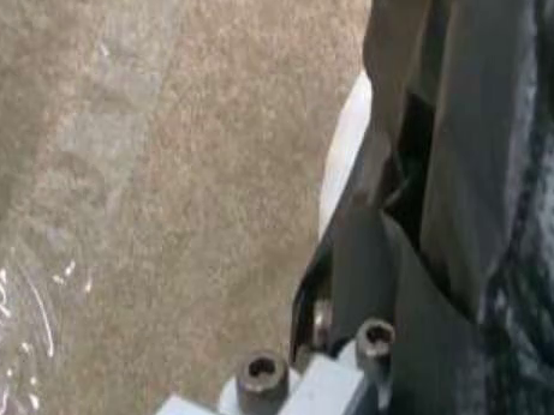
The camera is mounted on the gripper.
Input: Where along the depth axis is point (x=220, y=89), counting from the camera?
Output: About 42.0 cm.
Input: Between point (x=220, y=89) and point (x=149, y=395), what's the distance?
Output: About 16.1 cm.
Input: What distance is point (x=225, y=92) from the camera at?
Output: About 42.0 cm.
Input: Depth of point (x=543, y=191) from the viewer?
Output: About 6.9 cm.
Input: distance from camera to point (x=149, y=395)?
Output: About 35.3 cm.
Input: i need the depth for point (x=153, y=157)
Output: About 39.7 cm.
